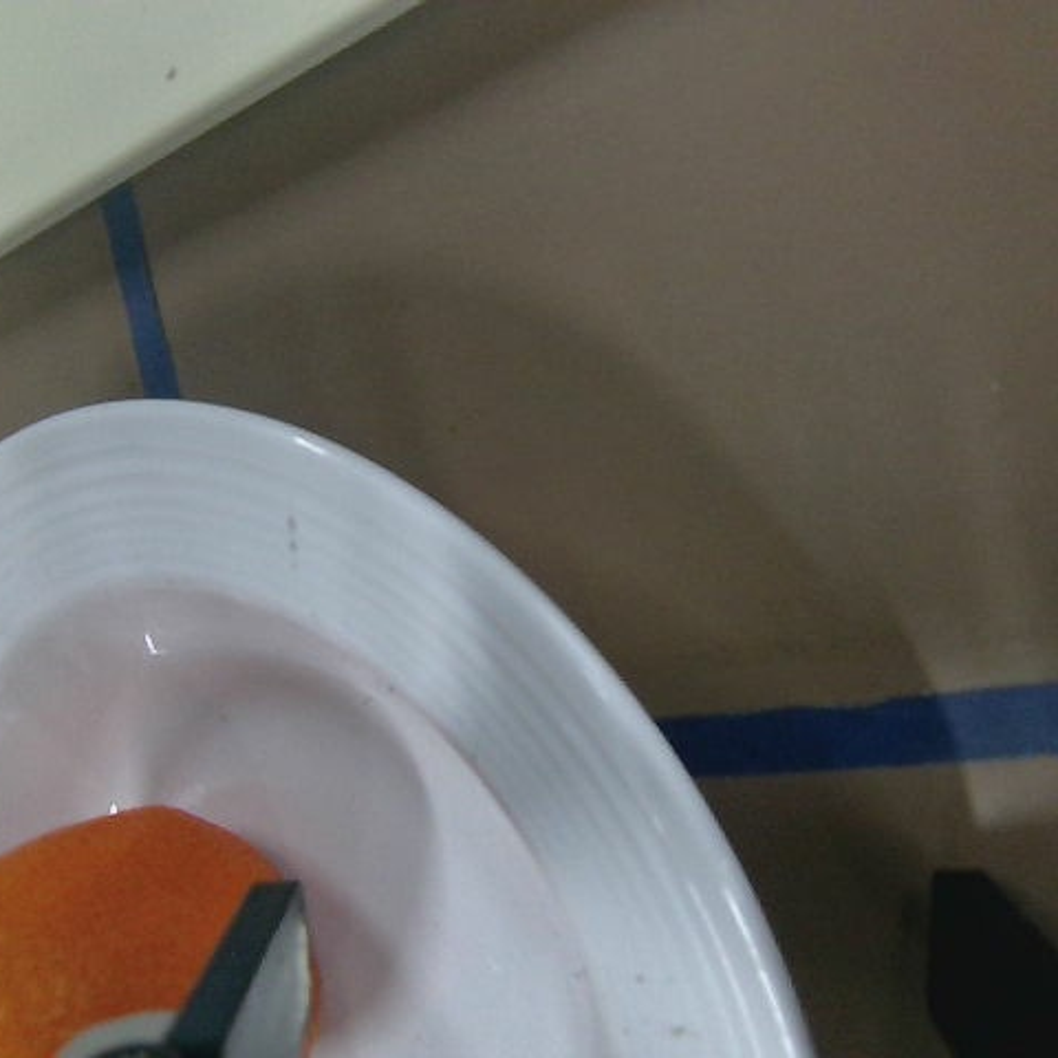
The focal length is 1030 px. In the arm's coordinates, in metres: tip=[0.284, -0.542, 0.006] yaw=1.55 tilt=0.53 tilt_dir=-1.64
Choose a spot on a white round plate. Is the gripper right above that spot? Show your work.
White round plate: at (181, 605)
Where the gripper would land: (611, 898)
Gap right in the picture ~ -0.075 m
Gap up in the picture ~ 0.044 m
Picture right, in the arm's axes = (cos(yaw), sin(yaw)) = (cos(1.55), sin(1.55)) = (0.021, 1.000)
Picture up, in the arm's axes = (-sin(yaw), cos(yaw)) = (-1.000, 0.021)
Move = gap right * picture right + gap up * picture up = -0.075 * (0.021, 1.000) + 0.044 * (-1.000, 0.021) = (-0.046, -0.074) m
Goal = tip + move = (0.284, -0.542) + (-0.046, -0.074) = (0.238, -0.616) m
Distance to move = sqrt((-0.046)**2 + (-0.074)**2) = 0.087 m
Lined up (within 0.02 m)? 0.087 >= 0.02, so no
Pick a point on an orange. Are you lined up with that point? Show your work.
Orange: at (98, 924)
Where the gripper would land: (611, 898)
Gap right in the picture ~ -0.074 m
Gap up in the picture ~ -0.005 m
Picture right, in the arm's axes = (cos(yaw), sin(yaw)) = (cos(1.55), sin(1.55)) = (0.021, 1.000)
Picture up, in the arm's axes = (-sin(yaw), cos(yaw)) = (-1.000, 0.021)
Move = gap right * picture right + gap up * picture up = -0.074 * (0.021, 1.000) + (-0.005) * (-1.000, 0.021) = (0.003, -0.074) m
Goal = tip + move = (0.284, -0.542) + (0.003, -0.074) = (0.287, -0.616) m
Distance to move = sqrt(0.003**2 + (-0.074)**2) = 0.074 m
Lined up (within 0.02 m)? 0.074 >= 0.02, so no
